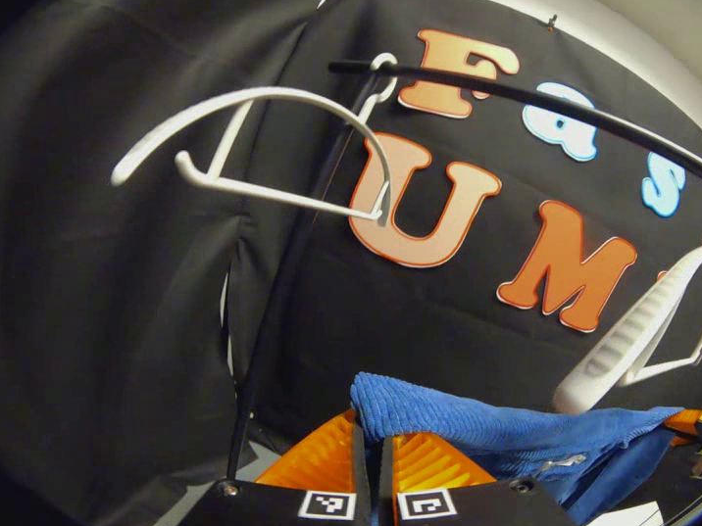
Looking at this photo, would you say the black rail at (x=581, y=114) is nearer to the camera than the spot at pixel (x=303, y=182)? Yep
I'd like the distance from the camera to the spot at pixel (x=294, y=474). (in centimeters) Approximately 8.1 centimeters
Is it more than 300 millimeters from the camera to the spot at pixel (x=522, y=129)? Yep
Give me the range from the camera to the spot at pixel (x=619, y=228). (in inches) Approximately 22.9 inches
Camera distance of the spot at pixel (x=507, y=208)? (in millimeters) Approximately 642 millimeters
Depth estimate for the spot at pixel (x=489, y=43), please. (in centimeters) Approximately 56.9 centimeters
